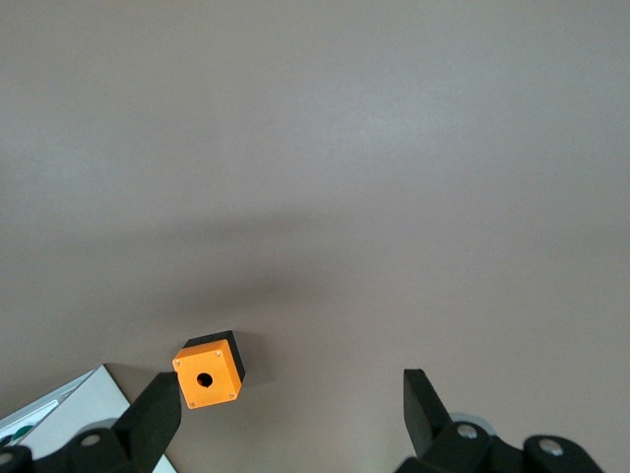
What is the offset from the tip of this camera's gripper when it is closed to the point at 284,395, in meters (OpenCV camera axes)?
(-0.040, 0.185, 0.427)

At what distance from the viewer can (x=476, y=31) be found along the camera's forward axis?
0.481 m

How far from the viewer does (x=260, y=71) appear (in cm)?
49.6

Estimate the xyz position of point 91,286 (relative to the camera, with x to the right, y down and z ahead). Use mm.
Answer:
(-336, 71, 561)

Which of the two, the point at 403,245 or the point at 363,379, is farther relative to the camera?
the point at 363,379

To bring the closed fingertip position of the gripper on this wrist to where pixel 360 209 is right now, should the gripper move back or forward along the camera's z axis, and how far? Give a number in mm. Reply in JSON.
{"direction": "forward", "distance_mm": 366}

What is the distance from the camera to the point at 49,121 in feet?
1.690

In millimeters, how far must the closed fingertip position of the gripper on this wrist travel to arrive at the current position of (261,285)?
398

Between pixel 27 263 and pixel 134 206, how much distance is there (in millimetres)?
189

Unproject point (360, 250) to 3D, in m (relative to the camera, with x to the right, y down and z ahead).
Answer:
(0.062, 0.018, 0.542)

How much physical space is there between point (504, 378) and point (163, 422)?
57.8 centimetres

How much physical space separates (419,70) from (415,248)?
0.238 m

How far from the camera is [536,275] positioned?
1.783ft

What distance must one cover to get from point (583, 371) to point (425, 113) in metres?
0.454

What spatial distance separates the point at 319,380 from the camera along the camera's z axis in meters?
0.585

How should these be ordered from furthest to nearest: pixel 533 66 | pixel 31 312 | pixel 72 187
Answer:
pixel 31 312, pixel 72 187, pixel 533 66

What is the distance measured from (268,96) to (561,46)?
1.254 feet

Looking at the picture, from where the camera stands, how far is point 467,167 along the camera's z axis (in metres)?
0.515

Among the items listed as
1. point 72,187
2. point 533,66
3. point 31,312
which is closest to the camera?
point 533,66

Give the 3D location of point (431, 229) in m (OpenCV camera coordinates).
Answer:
(0.160, -0.013, 0.534)

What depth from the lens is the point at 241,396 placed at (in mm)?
593

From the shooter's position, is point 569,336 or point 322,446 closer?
point 569,336

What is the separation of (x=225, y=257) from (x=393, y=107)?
30.9 centimetres

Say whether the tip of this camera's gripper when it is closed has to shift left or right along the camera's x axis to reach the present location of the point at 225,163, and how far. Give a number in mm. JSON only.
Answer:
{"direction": "left", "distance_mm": 114}

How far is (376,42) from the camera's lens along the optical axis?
48.6 centimetres

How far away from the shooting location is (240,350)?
0.577m

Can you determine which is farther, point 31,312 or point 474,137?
point 31,312
